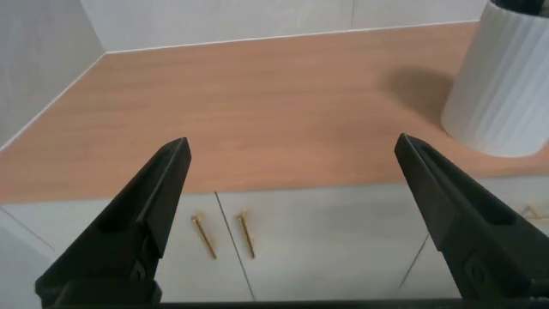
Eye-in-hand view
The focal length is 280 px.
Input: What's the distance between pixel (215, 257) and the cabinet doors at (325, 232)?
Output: roughly 0.231 meters
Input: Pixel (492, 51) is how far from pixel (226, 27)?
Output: roughly 0.634 meters
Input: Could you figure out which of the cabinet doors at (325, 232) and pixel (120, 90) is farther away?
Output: pixel (120, 90)
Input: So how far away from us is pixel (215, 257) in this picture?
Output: roughly 0.568 meters
